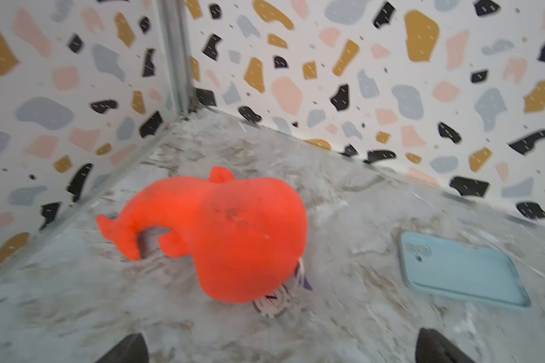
Measured from the fingertips, the phone case seen at <446, 268> is 12.7 inches away.
